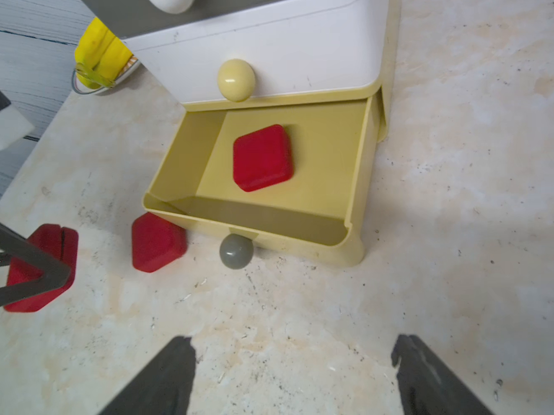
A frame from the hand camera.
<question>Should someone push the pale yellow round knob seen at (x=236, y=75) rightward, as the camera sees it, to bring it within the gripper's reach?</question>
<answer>yes</answer>
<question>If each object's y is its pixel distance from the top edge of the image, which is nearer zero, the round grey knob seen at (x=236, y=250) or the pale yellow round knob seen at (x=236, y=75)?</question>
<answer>the pale yellow round knob</answer>
